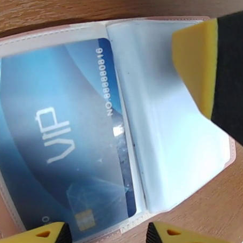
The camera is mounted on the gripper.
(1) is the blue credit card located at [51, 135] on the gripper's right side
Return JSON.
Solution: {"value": false}
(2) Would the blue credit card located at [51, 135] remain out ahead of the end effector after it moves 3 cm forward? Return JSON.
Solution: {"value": false}
